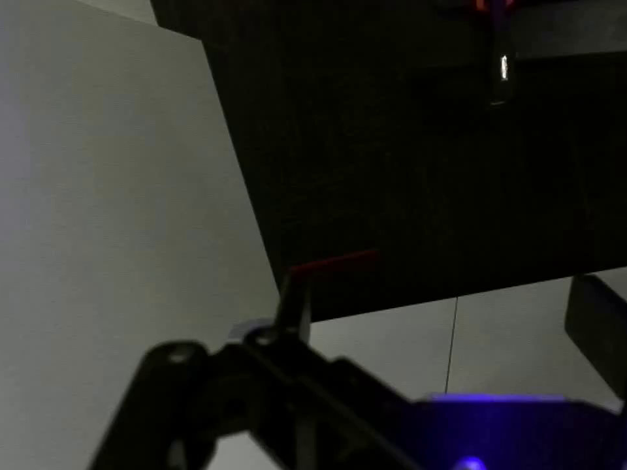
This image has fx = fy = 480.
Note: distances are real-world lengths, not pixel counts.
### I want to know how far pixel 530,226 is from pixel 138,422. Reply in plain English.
I get 155.8 centimetres.

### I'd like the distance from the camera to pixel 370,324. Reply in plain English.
Around 98.6 centimetres.

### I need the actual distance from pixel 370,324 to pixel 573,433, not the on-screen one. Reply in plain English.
Best guess: 91.7 centimetres.

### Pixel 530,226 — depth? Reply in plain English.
Around 147.1 centimetres.

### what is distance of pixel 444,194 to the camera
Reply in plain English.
Pixel 444,194 sits about 153.1 centimetres away.

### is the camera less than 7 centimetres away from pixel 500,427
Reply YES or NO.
NO.

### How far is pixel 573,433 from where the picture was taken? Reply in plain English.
Somewhere near 8.4 centimetres.

